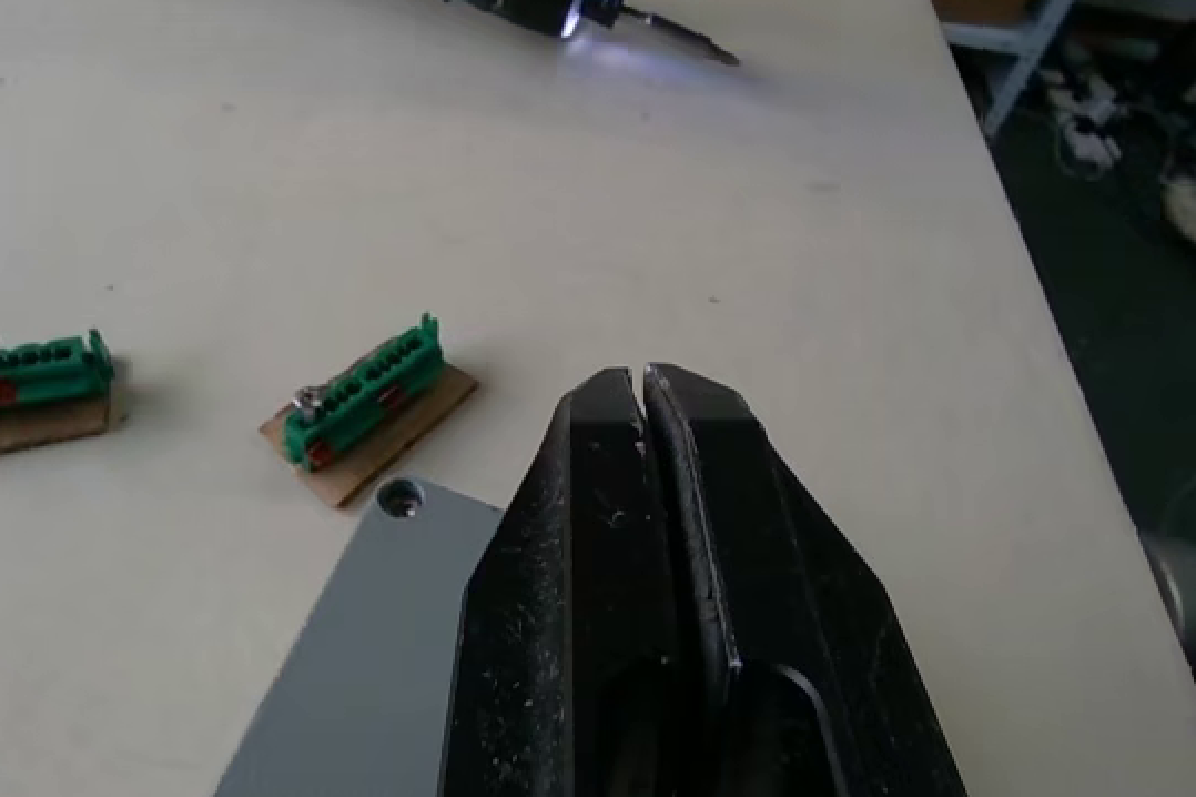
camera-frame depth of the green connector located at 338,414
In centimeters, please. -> 20.9 centimeters
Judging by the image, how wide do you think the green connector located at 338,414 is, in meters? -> 0.015 meters
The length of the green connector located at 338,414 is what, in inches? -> 1.8 inches
